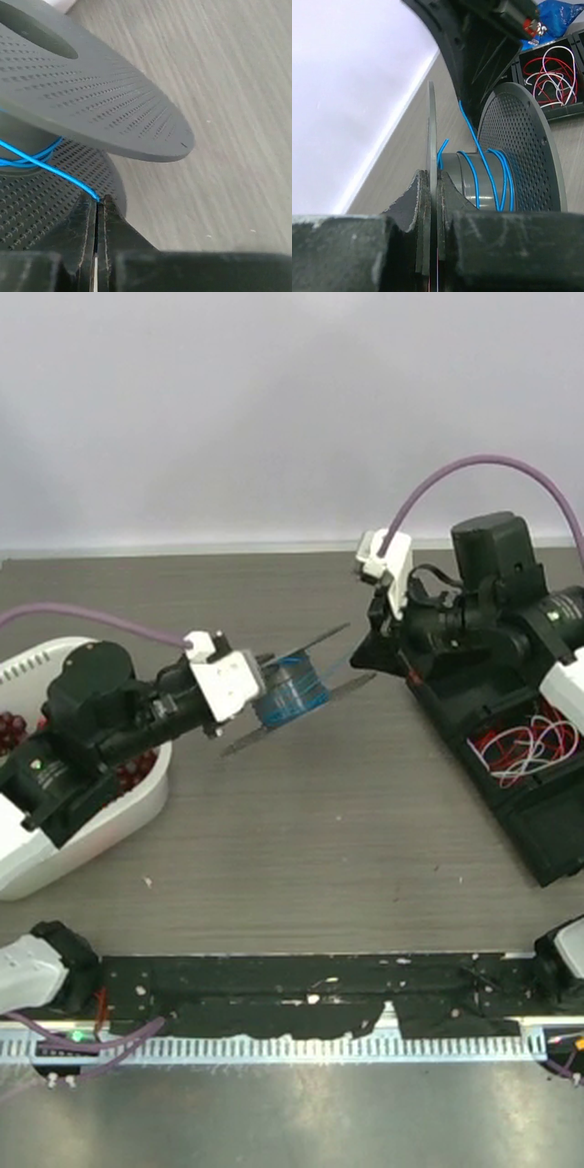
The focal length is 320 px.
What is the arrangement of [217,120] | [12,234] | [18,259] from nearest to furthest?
[18,259] < [12,234] < [217,120]

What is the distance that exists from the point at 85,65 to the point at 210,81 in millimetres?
333

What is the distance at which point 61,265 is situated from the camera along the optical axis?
0.124 ft

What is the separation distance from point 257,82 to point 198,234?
22.8 cm

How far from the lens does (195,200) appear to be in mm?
433

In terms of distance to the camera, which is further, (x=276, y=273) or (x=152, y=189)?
(x=152, y=189)

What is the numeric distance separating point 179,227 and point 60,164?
0.27m

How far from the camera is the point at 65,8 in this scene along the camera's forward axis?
0.45 m

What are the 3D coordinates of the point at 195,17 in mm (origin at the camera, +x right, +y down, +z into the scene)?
(70, -187, 493)

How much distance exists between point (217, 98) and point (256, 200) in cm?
14.8

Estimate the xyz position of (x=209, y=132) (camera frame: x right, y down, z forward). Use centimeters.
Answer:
(8.4, -1.8, 45.6)

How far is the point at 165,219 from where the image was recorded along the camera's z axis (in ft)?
1.39

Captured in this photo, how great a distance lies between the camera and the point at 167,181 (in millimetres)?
434

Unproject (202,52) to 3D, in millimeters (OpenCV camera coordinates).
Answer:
(79, -132, 482)

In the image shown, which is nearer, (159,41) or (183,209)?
(183,209)

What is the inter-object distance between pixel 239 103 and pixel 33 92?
1.341 feet

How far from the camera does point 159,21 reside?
486 millimetres

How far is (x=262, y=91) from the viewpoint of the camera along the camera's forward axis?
47.8 cm

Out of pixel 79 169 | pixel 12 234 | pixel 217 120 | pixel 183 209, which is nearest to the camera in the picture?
pixel 12 234

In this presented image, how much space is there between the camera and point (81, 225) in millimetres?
98

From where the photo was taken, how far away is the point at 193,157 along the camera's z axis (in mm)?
445

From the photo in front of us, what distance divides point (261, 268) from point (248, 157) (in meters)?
0.44

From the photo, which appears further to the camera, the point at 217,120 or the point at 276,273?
the point at 217,120
